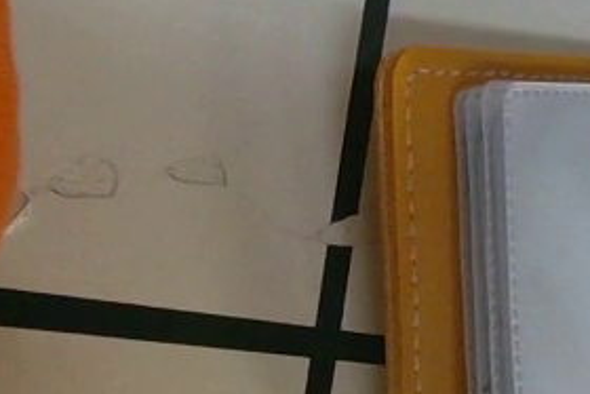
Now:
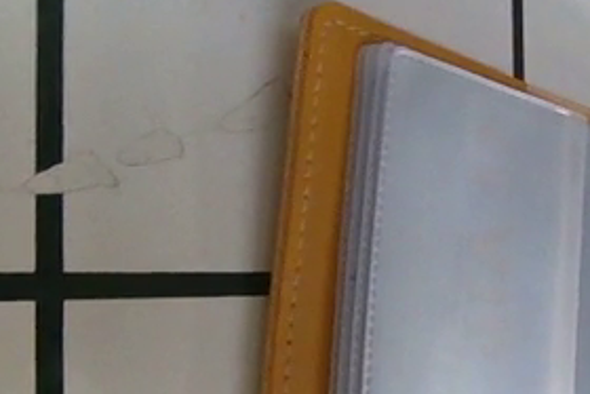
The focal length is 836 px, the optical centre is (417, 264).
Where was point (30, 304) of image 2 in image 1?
[306, 360]
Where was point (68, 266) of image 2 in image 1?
[345, 324]
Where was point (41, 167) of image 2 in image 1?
[336, 217]
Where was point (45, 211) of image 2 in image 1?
[333, 264]
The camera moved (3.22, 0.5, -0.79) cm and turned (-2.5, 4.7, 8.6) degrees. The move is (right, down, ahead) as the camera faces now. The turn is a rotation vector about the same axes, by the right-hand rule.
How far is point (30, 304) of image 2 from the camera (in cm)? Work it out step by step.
Same point in image 1: (306, 360)
Lens distortion: small
Without the rotation = (306, 360) rotated by (2.5, -4.7, -8.6) degrees = (249, 345)
Parallax in x = 249 - 30 = 219 px
Pixels from centre = 249 - 417 = -168 px
Depth = (focal length × move right - pixels from centre × move ahead) / parallax = (836 × 3.22 - (-168) × (-0.79)) / 219 = (2691.92 - 132.72) / 219 = 2559.2 / 219 = 11.7 cm
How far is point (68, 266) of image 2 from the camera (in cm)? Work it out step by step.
Same point in image 1: (345, 324)
Lens distortion: small
Without the rotation = (345, 324) rotated by (2.5, -4.7, -8.6) degrees = (283, 303)
Parallax in x = 283 - 68 = 215 px
Pixels from centre = 283 - 417 = -134 px
Depth = (focal length × move right - pixels from centre × move ahead) / parallax = (836 × 3.22 - (-134) × (-0.79)) / 215 = (2691.92 - 105.86) / 215 = 2586.06 / 215 = 12.0 cm
